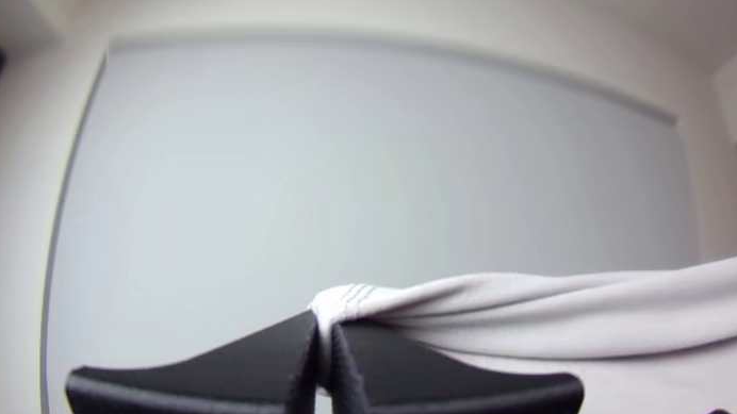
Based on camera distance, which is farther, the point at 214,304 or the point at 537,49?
the point at 537,49

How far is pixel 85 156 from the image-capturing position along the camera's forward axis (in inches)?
27.50

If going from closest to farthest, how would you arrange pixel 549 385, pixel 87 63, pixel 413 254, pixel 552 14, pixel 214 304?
pixel 549 385, pixel 214 304, pixel 413 254, pixel 87 63, pixel 552 14

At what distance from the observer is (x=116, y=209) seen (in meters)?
0.670

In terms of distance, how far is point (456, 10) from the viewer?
3.188 feet

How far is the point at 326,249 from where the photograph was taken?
0.703 m

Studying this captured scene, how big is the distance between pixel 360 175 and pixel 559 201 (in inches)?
18.97

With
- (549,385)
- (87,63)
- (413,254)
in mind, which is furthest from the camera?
(87,63)

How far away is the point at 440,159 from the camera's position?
793 millimetres

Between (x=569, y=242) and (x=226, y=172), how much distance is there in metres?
0.787

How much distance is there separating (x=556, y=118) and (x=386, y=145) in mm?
487

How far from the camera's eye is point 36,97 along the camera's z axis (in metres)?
0.747

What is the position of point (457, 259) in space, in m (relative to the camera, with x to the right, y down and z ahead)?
(0.182, 0.104, 0.731)

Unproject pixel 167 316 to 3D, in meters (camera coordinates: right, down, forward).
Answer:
(-0.388, 0.215, 0.621)

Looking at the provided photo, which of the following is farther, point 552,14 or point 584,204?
point 552,14

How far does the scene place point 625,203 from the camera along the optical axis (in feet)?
2.730

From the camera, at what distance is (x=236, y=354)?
58mm

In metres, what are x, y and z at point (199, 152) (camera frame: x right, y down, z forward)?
(-0.362, -0.121, 0.733)

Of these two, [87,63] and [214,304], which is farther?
[87,63]

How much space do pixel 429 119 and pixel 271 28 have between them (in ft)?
1.579

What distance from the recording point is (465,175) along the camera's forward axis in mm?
789

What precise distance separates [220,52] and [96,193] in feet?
1.524

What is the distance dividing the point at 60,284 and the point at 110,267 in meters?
0.157
